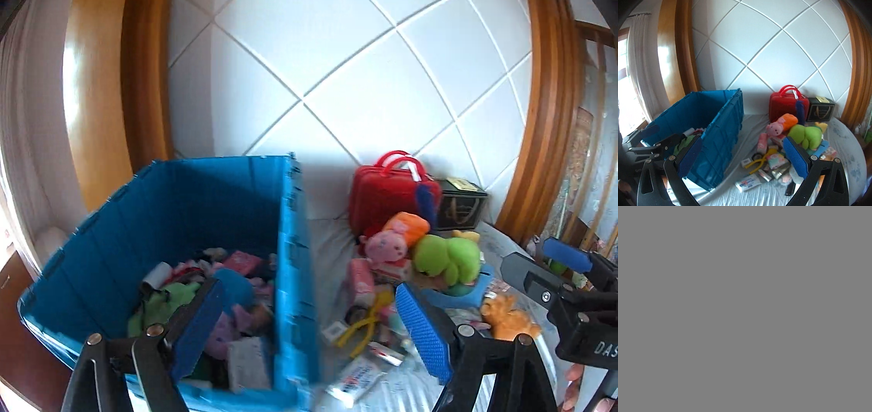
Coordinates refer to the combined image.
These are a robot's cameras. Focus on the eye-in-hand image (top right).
Q1. For the black box at x=821, y=109 and the white packet at x=748, y=182, how much farther from the camera is the first?
A1. roughly 0.256 meters

Q2. Tell me which of the pink pig plush at x=774, y=128 and the blue crate at x=721, y=126 is more distant from the lens.
A2. the pink pig plush

Q3. I need to know which is nearer the camera, point x=698, y=173 or the red case at x=788, y=103.
A3. point x=698, y=173

Q4. I need to know: is point x=798, y=79 nearer the camera than the green plush at x=805, y=134 is?
A4. no

Q5. Which is nearer in depth, point x=718, y=93 or point x=732, y=146?
A5. point x=732, y=146

Q6. whats closer to the camera point x=725, y=161 or point x=756, y=34
A6. point x=725, y=161

Q7. Estimate how far from the lens point x=725, y=188 is.
A7. roughly 0.346 meters

Q8. How far is it from the blue crate at x=721, y=126 over to the black box at x=821, y=109?
A8. roughly 0.769 meters

